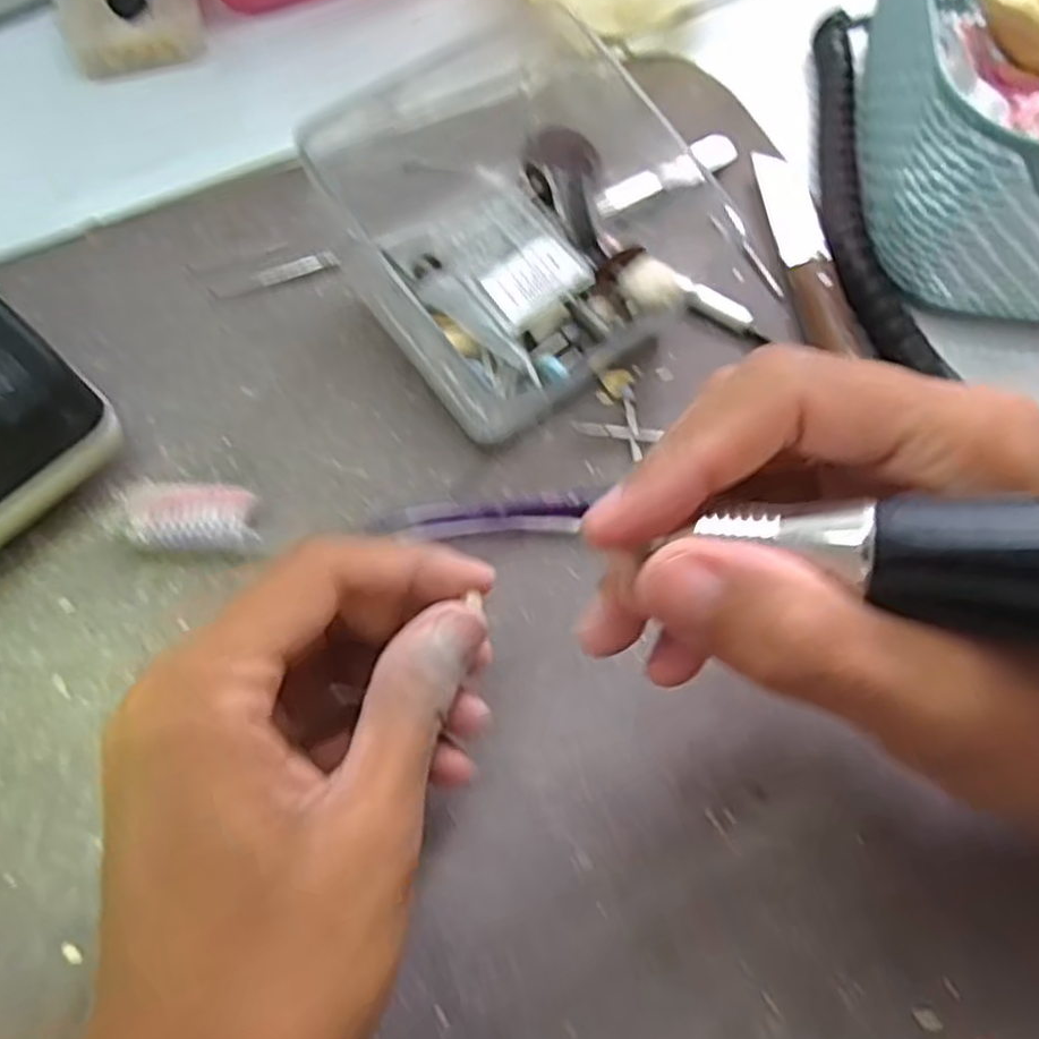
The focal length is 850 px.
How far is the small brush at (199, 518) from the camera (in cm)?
26.0
